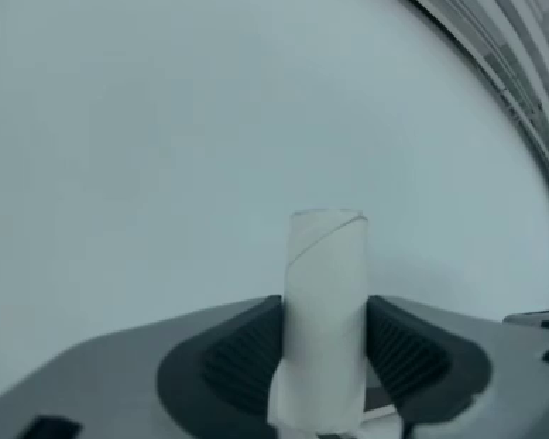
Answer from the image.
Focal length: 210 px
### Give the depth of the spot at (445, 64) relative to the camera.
0.587 m

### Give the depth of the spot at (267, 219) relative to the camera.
0.247 m

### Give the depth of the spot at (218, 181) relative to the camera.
0.245 m

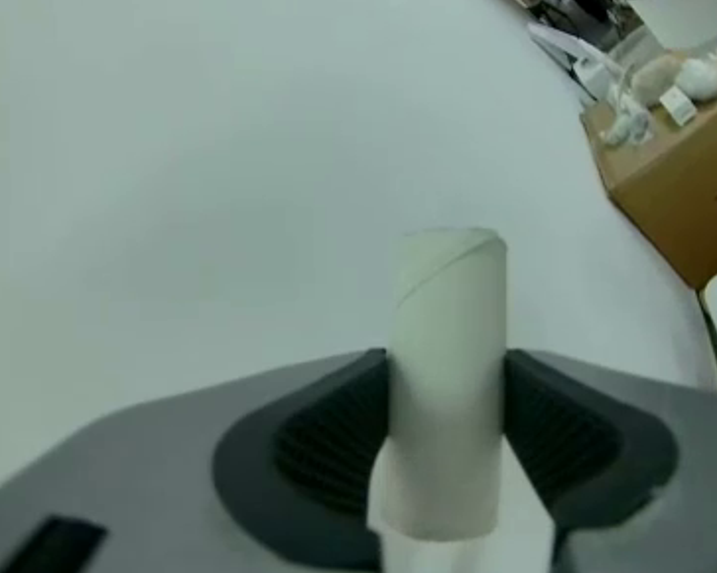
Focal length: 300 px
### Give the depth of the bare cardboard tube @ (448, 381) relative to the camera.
0.109 m

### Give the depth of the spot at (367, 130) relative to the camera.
0.318 m

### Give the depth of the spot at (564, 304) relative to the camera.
0.327 m

